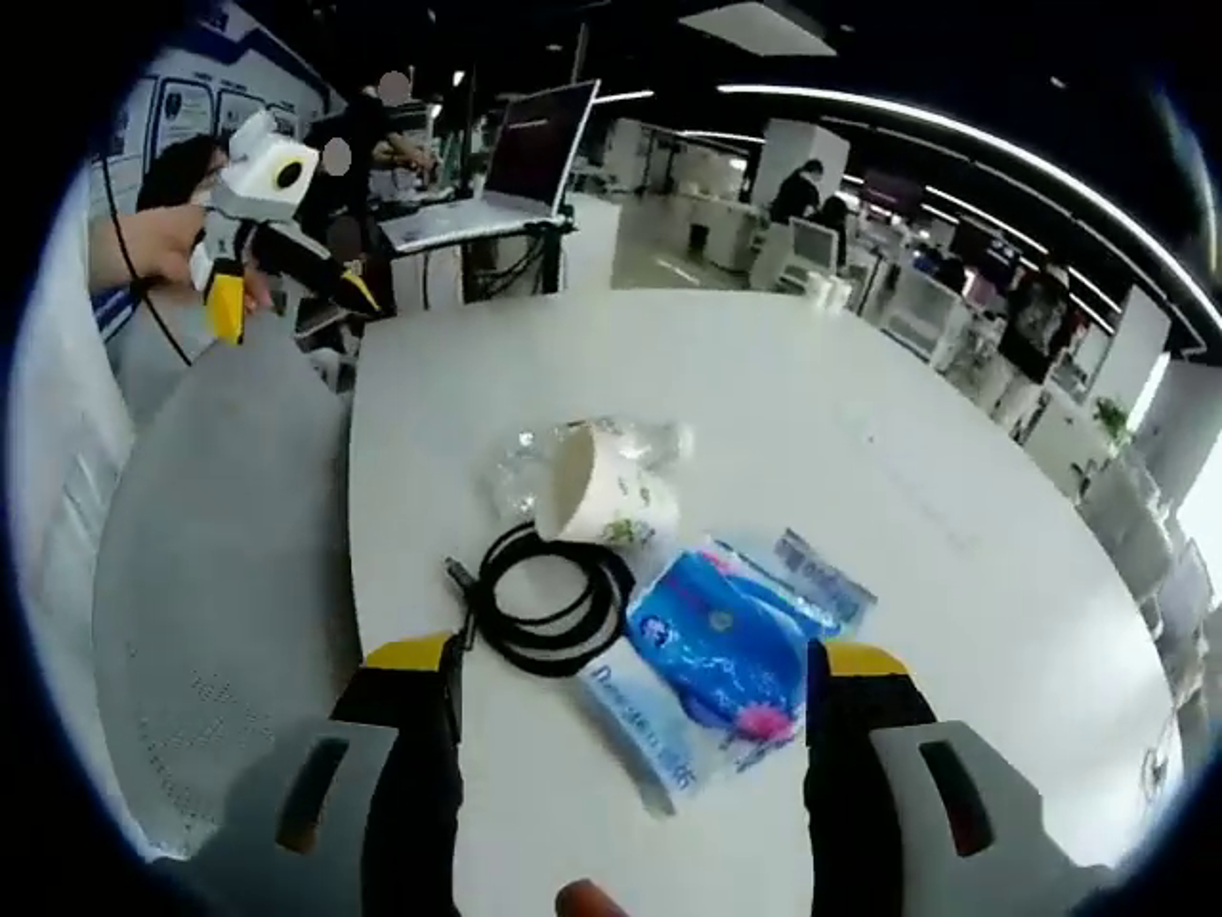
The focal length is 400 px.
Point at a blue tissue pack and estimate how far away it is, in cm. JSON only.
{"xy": [697, 692], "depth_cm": 21.3}
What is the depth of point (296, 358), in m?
0.296
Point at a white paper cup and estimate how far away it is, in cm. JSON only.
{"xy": [600, 497], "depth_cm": 23.7}
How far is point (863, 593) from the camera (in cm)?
26.2
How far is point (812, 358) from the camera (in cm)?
64.6
